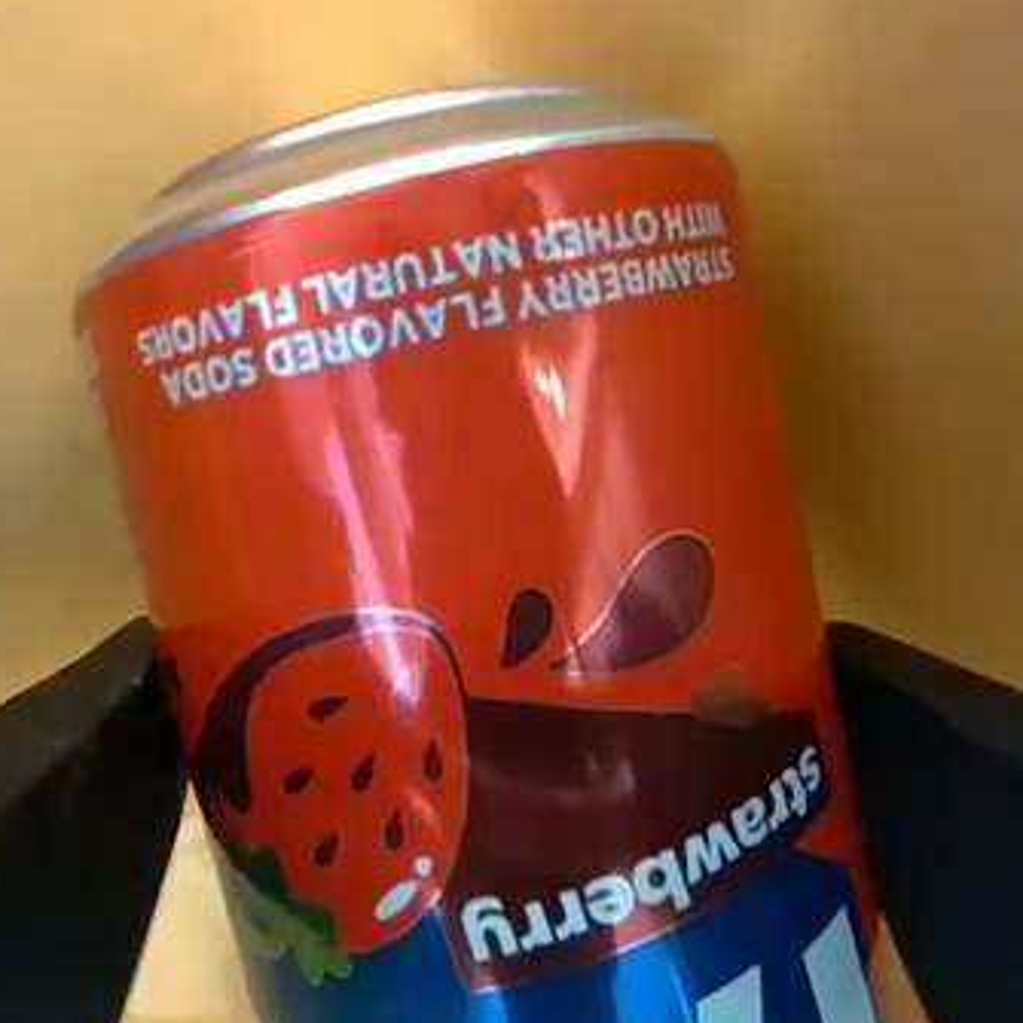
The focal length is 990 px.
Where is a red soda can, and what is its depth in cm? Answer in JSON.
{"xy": [416, 322], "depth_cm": 7.0}
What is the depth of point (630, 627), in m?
0.073
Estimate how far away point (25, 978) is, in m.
0.067
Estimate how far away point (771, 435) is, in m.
0.084
